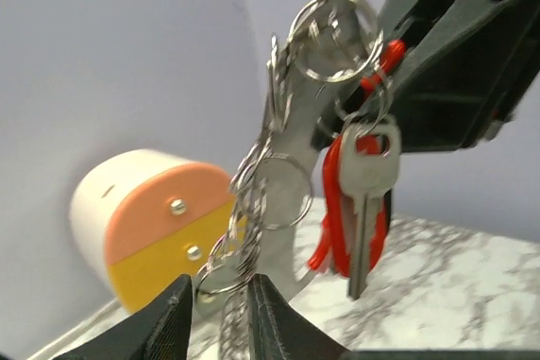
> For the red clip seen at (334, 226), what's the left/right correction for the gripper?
My estimate is 0.04 m to the right.
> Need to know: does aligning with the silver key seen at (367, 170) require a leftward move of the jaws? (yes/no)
no
